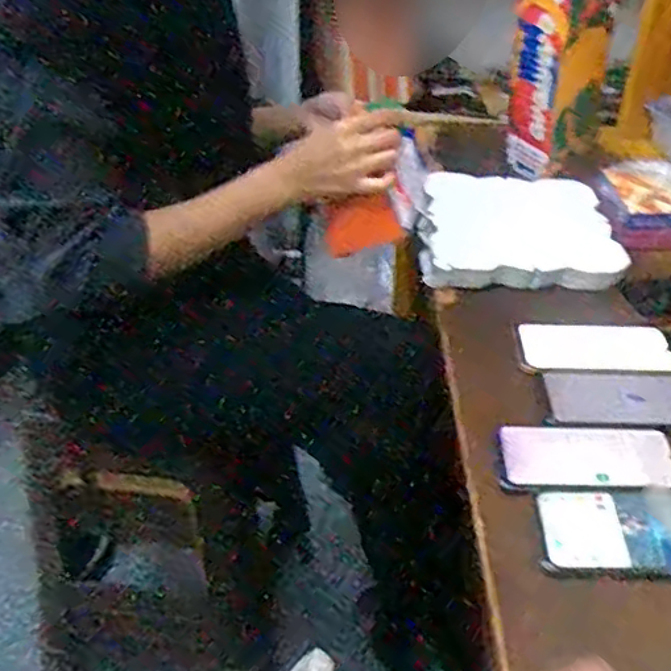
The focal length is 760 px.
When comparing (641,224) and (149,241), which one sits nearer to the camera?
(149,241)

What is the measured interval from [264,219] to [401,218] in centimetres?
13.7

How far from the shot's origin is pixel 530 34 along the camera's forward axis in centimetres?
97.9

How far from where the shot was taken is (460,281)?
2.883 ft

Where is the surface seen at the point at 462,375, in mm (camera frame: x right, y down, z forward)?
(129, 39, 761)

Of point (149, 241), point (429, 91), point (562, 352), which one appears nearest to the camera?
point (149, 241)

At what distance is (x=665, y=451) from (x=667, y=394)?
0.271 feet

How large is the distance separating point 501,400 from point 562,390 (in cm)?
6.5

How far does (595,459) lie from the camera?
2.221 feet

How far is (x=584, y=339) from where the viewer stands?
811mm

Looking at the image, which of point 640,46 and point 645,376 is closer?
point 645,376

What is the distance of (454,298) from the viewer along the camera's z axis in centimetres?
87.7

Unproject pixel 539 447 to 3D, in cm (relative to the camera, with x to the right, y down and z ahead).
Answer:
(18.7, 10.2, 68.7)

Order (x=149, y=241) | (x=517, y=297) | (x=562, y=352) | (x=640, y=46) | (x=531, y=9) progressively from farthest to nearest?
1. (x=640, y=46)
2. (x=531, y=9)
3. (x=517, y=297)
4. (x=562, y=352)
5. (x=149, y=241)

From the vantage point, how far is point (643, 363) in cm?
77.9

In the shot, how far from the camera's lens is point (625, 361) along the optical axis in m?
0.78

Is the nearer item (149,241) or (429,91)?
(149,241)

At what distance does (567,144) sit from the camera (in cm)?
103.7

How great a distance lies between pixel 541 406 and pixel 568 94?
0.49 meters

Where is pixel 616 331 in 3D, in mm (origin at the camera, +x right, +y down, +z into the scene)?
(313, -4, 820)

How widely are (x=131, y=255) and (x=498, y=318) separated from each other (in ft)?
1.29

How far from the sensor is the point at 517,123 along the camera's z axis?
3.393ft

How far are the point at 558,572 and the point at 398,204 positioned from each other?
367 mm
